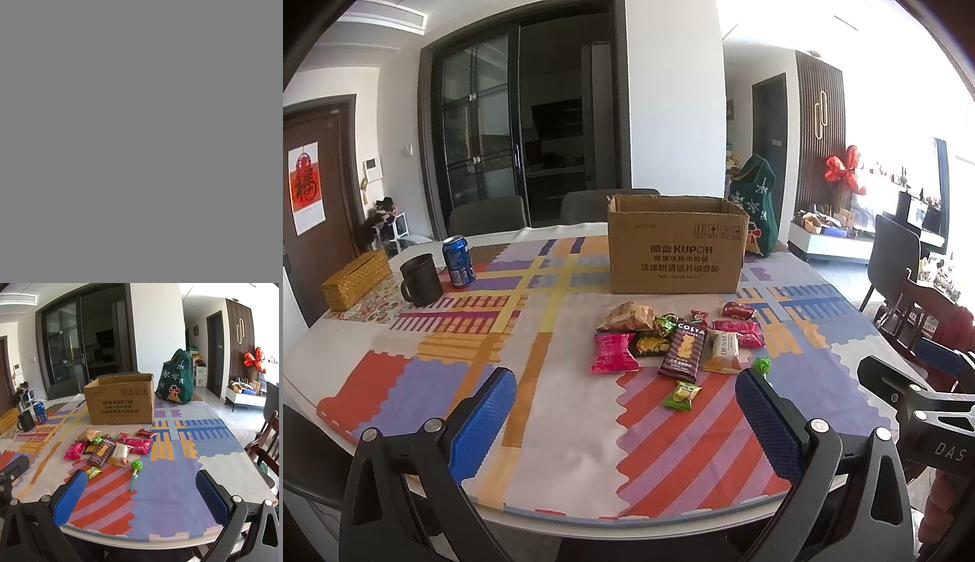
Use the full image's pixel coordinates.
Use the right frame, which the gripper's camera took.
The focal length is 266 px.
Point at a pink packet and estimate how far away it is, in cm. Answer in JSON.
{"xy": [612, 353], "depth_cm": 31.2}
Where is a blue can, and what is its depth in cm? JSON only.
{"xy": [458, 261], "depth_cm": 49.3}
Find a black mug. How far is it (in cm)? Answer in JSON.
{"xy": [421, 281], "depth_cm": 44.1}
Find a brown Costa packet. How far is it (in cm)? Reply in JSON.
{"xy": [684, 349], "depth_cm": 32.3}
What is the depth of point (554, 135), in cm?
316.9
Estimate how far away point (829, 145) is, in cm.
181.4
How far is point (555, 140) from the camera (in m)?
3.275
